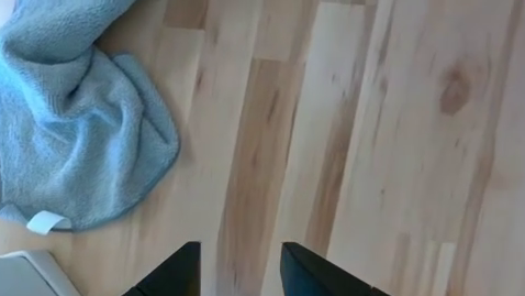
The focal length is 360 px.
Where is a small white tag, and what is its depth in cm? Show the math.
Location: (47, 221)
Endpoints: (28, 223), (70, 223)
Apparent span = 70 − 28 = 42 px
Physical span ≈ 3.7 cm
Distance from the camera = focal length × physical span / apparent span = 360 × 3.7 / 42 = 31.7 cm
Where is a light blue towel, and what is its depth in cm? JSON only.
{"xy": [88, 143], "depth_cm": 30.5}
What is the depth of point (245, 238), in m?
0.293
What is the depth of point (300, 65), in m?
0.279
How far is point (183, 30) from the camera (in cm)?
30.0
